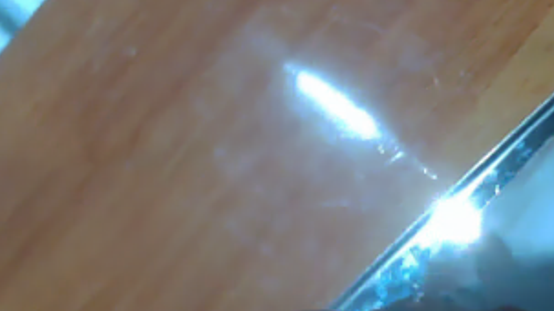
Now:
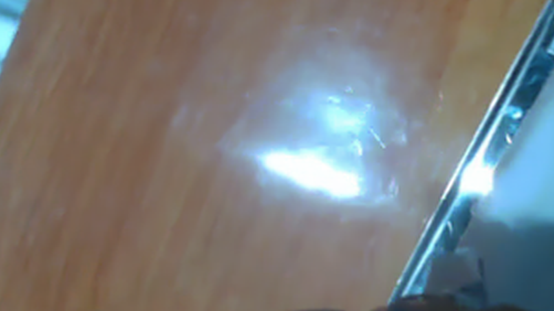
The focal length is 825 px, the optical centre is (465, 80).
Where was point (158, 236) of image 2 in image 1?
[209, 107]
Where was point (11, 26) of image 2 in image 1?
out of view
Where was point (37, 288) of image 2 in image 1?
[84, 115]
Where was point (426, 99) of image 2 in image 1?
[494, 68]
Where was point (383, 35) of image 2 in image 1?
out of view
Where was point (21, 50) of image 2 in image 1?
out of view
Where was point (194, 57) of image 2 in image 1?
out of view
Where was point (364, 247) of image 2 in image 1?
[391, 182]
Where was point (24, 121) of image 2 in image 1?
out of view
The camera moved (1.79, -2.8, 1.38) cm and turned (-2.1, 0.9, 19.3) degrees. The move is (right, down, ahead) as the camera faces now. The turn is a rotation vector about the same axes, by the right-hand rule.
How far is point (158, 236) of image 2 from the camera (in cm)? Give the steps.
Match in image 1: (209, 107)
Lens distortion: small
Without the rotation = (209, 107) rotated by (2.1, -0.9, -19.3) degrees = (214, 163)
Shift in y = 163 − 236 = -73 px
Pixels from centre = 163 − 80 = 83 px
Depth = (focal length × move down − pixels from centre × move ahead) ÷ shift = (825 × (-2.8) − 83 × 1.38) ÷ (-73) = (-2310 − 114.54) ÷ (-73) = -2424.54 ÷ (-73) = 33.2 cm
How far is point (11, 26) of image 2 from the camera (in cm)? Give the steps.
Match in image 1: out of view, so can't triangulate
Estimated depth ≈ 32.8 cm
